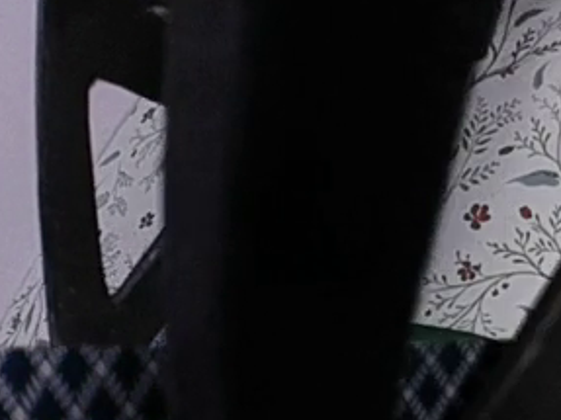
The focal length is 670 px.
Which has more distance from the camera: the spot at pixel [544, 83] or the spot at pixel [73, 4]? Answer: The spot at pixel [544, 83].
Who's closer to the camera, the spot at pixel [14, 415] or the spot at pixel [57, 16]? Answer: The spot at pixel [14, 415].
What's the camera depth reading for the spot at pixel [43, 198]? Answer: About 11.9 cm.
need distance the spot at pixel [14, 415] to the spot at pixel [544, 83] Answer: About 41.4 cm.
